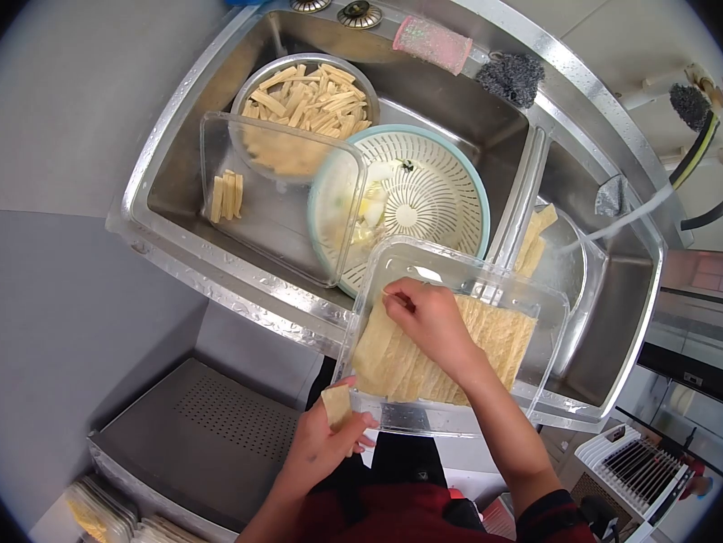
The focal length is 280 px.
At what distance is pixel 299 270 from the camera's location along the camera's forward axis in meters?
0.458

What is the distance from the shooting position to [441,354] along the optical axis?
0.263 meters

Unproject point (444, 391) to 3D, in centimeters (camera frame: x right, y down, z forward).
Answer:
(11.9, 17.0, 35.6)

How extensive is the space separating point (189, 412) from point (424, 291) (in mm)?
880

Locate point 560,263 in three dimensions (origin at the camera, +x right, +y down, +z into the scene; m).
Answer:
(0.432, -0.017, 0.491)

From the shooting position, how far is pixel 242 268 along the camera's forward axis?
0.342m

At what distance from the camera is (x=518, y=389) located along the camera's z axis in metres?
0.386

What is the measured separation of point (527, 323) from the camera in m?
0.358

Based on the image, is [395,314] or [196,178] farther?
[196,178]

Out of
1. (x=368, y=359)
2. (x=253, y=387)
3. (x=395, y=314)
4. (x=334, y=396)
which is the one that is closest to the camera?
(x=334, y=396)

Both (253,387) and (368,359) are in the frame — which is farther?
(253,387)

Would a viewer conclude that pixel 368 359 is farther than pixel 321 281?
No

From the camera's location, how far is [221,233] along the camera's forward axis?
48.7 centimetres

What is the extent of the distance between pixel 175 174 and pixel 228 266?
0.211 m

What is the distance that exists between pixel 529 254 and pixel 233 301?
1.731 feet

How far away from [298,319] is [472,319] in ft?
0.760

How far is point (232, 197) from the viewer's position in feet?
1.554

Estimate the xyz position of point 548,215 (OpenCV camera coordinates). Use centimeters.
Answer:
(39.2, -11.6, 47.5)

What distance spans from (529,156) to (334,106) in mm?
352

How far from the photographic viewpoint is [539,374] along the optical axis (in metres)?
0.625

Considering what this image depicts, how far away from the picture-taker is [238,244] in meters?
0.474

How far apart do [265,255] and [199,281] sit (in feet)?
0.501

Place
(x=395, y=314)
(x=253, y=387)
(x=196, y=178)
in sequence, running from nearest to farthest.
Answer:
(x=395, y=314) < (x=196, y=178) < (x=253, y=387)
